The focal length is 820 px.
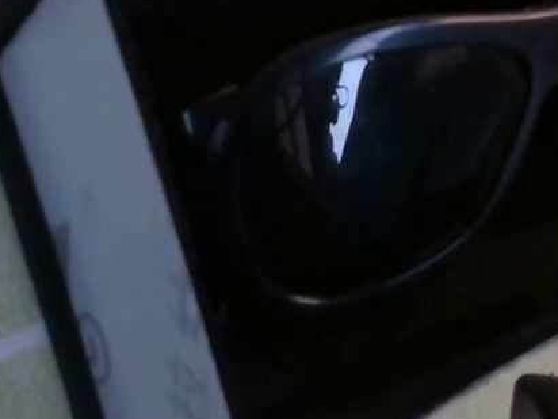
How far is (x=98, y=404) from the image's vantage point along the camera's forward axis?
0.399 feet

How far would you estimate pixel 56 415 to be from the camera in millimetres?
119

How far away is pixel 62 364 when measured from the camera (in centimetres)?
12.0

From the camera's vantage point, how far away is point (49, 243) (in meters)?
0.12

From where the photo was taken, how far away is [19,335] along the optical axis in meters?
0.12

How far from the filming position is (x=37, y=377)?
0.390ft

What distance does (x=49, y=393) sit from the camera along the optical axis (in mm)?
119

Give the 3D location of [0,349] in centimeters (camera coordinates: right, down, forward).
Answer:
(-4.0, 2.0, 11.7)

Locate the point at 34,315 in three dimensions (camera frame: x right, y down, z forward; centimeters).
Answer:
(-3.6, 1.6, 12.1)

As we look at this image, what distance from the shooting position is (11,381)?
117 millimetres

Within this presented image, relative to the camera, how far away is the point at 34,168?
12.0cm

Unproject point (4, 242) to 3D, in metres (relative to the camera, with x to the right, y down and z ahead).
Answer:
(-0.040, 0.005, 0.120)
